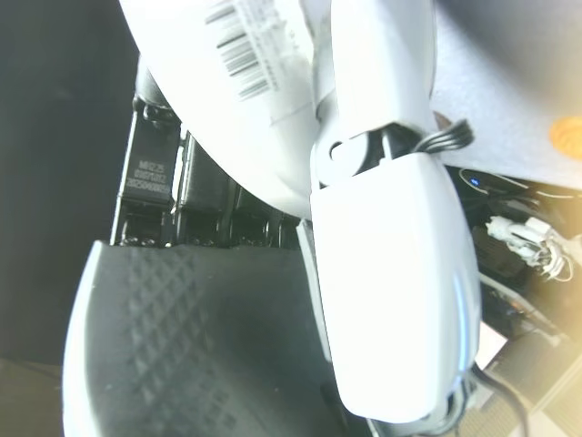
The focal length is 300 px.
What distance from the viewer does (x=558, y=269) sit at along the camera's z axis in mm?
906

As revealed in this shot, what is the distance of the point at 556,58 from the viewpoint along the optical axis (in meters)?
0.178

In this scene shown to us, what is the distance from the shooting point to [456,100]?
283 mm

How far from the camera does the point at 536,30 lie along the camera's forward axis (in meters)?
0.170

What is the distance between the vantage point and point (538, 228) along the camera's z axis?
887 millimetres

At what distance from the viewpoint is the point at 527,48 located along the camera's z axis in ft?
0.605

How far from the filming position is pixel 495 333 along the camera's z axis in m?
1.690

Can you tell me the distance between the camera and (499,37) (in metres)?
0.192

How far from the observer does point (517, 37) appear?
0.598 feet
